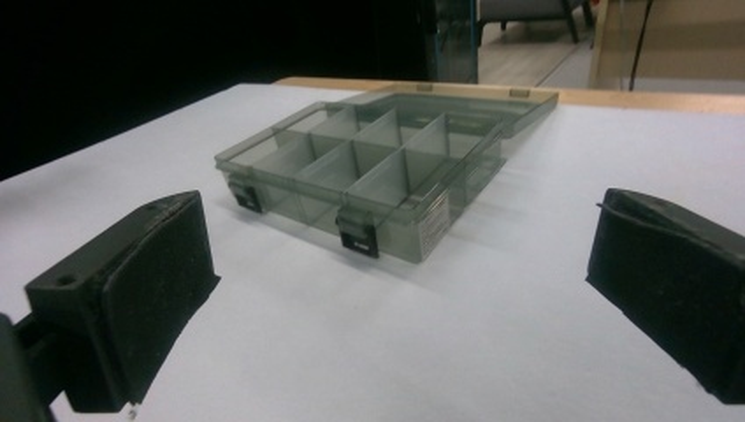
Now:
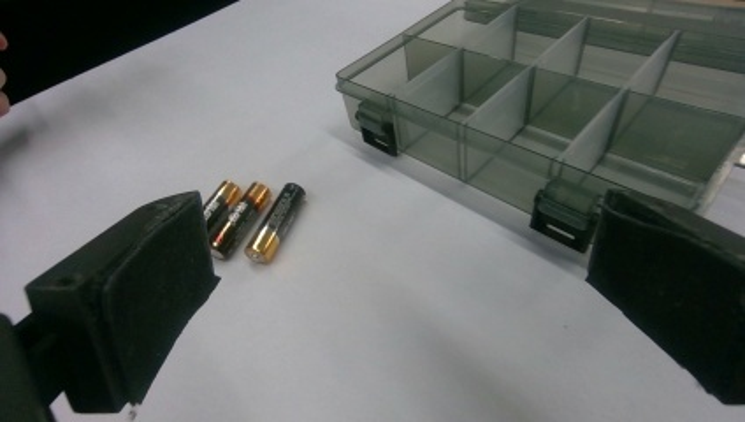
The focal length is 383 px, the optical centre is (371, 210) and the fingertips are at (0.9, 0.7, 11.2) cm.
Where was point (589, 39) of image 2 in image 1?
[401, 122]
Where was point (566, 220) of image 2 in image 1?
[355, 233]
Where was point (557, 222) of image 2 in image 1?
[354, 237]
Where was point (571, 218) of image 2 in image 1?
[357, 231]
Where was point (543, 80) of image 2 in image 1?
[359, 148]
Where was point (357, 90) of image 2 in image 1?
[230, 167]
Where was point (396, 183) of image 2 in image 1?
[258, 232]
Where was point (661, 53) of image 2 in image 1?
[434, 126]
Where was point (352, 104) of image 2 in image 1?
[226, 177]
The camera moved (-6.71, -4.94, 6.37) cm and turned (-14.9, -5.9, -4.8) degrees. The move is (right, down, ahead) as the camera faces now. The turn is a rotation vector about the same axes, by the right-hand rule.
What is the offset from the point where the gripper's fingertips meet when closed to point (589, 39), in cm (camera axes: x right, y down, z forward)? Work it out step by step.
Match in image 1: (401, 122)
Lens distortion: small
Without the rotation = (401, 122) rotated by (14.9, 5.9, 4.8) degrees = (459, 10)
Parallax in x = 459 - 589 = -130 px
Pixels from centre = 459 - 371 = 88 px
Depth = (focal length * move right - pixels from centre * move ahead) / parallax = (383 * (-6.71) - 88 * 6.37) / (-130) = (-2569.93 - 560.56) / (-130) = -3130.49 / (-130) = 24.1 cm
Right of the camera ≈ 13.8 cm
Down from the camera ≈ -10.9 cm
Offset = (right, down, depth) - fingertips = (13.8, -10.9, 24.1) - (0.9, 0.7, 11.2) = (12.9, -11.6, 12.9) cm
Between the fingers? no
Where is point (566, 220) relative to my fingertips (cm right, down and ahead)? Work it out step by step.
Match in image 1: (355, 233)
Lens distortion: small
Without the rotation = (355, 233) rotated by (14.9, 5.9, 4.8) degrees = (397, 133)
Parallax in x = 397 - 566 = -169 px
Pixels from centre = 397 - 371 = 26 px
Depth = (focal length * move right - pixels from centre * move ahead) / parallax = (383 * (-6.71) - 26 * 6.37) / (-169) = (-2569.93 - 165.62) / (-169) = -2735.55 / (-169) = 16.2 cm
Right of the camera = (x - centre x) * depth / focal length = (566 - 371) * 16.2 / 383 = 8.2 cm
Down from the camera = (y - centre y) * depth / focal length = (220 - 210) * 16.2 / 383 = 0.4 cm
Offset = (right, down, depth) - fingertips = (8.2, 0.4, 16.2) - (0.9, 0.7, 11.2) = (7.3, -0.3, 5.0) cm
Between the fingers? no
